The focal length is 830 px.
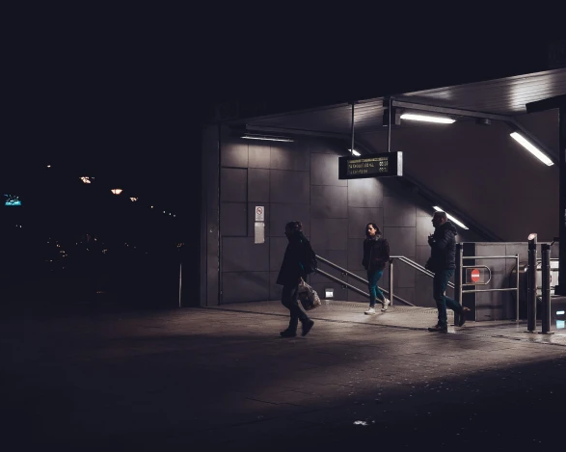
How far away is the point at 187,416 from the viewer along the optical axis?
684 centimetres

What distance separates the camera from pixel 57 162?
4268 centimetres

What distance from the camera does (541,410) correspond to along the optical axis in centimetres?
710

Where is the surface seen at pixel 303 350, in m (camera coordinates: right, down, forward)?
(0.27, 1.64, 10.95)

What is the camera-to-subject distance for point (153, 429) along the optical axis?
6364 millimetres

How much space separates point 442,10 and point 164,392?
9338 mm

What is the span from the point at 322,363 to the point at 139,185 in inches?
1387

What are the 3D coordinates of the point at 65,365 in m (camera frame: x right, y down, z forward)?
(-2.53, 1.62, 9.64)

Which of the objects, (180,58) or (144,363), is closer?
(144,363)

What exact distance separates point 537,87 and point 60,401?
933cm

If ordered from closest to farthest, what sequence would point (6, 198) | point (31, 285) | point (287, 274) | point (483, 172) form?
1. point (287, 274)
2. point (483, 172)
3. point (31, 285)
4. point (6, 198)

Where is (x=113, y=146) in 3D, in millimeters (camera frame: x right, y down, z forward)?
(-8137, -3788, 40058)

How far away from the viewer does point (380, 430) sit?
20.8 ft

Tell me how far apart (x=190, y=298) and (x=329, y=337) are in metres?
8.46

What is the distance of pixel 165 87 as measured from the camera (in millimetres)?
19169

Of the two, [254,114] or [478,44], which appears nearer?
[478,44]

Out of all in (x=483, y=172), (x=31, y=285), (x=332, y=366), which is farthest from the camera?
(x=31, y=285)

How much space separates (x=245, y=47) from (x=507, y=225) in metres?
7.96

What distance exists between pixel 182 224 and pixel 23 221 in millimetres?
13479

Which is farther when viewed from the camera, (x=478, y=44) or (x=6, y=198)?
(x=6, y=198)

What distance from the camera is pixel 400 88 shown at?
13.7 meters

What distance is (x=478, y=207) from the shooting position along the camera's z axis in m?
21.4

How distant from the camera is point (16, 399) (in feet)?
24.8
